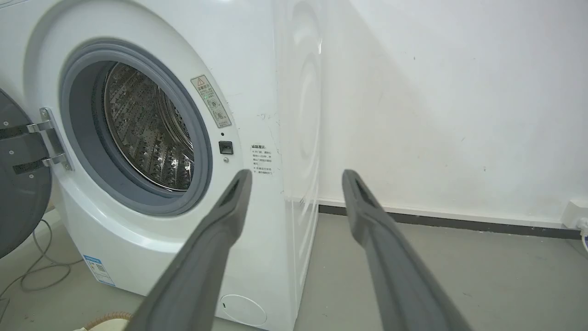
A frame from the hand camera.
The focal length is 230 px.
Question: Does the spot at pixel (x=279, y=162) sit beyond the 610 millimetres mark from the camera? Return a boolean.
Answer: False

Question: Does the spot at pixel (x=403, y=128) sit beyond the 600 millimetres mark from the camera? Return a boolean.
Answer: True

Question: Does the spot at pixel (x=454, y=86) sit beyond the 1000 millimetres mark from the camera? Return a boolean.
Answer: False

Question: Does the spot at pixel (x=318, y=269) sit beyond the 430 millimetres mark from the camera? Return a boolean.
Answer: True

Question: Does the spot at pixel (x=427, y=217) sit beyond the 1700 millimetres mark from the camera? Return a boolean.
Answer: False

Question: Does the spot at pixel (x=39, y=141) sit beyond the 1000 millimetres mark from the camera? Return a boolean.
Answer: False

